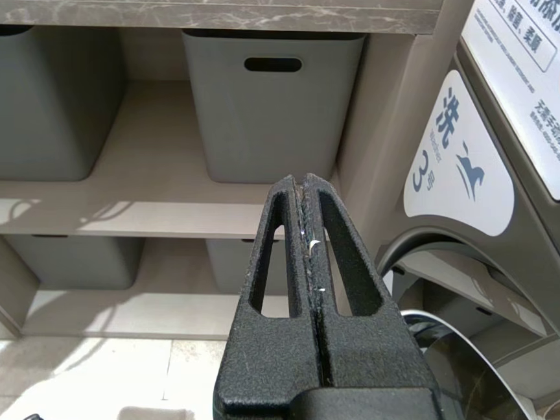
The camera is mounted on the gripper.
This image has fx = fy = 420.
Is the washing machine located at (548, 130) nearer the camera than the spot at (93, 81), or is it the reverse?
the washing machine located at (548, 130)

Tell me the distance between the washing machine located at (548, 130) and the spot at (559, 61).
0.033 meters

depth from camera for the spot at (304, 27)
0.388 meters

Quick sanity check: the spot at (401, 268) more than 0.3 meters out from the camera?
yes

